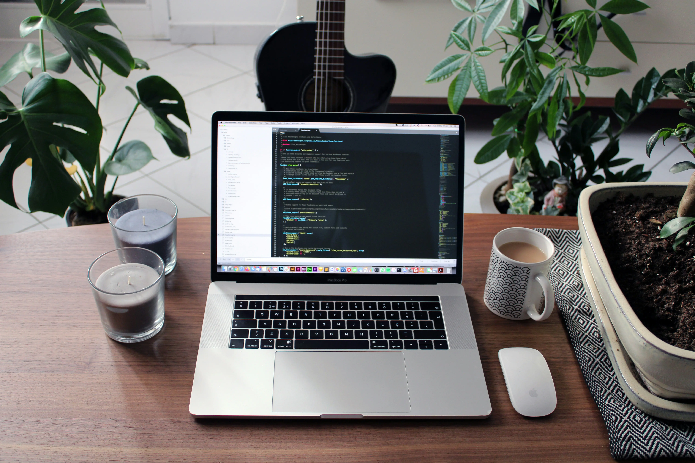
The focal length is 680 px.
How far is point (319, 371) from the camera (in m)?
0.807
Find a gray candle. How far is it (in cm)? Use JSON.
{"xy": [146, 226], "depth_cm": 93.0}
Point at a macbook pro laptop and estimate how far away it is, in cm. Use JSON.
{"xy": [337, 270], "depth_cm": 90.3}
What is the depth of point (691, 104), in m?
0.769
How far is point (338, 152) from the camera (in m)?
0.887
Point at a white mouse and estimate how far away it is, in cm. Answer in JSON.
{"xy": [528, 381], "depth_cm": 80.2}
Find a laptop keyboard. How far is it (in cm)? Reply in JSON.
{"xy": [338, 322], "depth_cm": 86.1}
